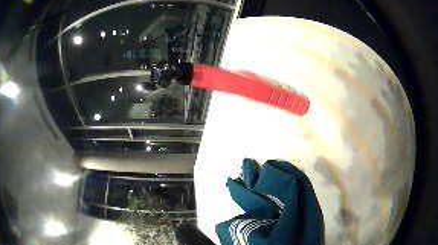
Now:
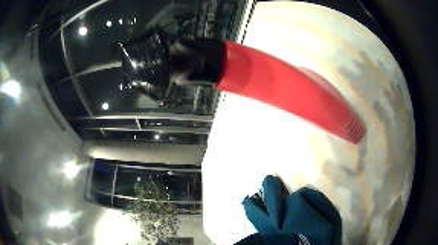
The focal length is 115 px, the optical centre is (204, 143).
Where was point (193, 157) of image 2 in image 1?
[184, 166]
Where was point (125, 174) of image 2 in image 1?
[118, 185]
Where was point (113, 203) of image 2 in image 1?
[107, 215]
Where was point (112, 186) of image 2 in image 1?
[104, 198]
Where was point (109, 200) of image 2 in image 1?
[102, 212]
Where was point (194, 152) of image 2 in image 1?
[186, 162]
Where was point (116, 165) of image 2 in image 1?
[108, 176]
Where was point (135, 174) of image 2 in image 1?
[127, 185]
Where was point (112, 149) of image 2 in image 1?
[104, 160]
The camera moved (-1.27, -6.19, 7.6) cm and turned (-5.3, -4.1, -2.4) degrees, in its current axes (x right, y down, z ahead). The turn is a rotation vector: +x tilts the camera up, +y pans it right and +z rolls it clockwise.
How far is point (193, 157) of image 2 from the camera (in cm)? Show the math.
Match in image 1: (184, 166)
Lens distortion: small
Corrected for the turn = (184, 166) rotated by (5.3, 4.1, 2.4) degrees = (192, 154)
Shift in y = 154 - 157 = -3 px, too small to triangulate
Depth by eye ~ 316.2 cm
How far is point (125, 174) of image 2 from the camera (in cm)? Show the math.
Match in image 1: (118, 185)
Lens distortion: too large to triangulate
Depth by eye ~ 351.4 cm
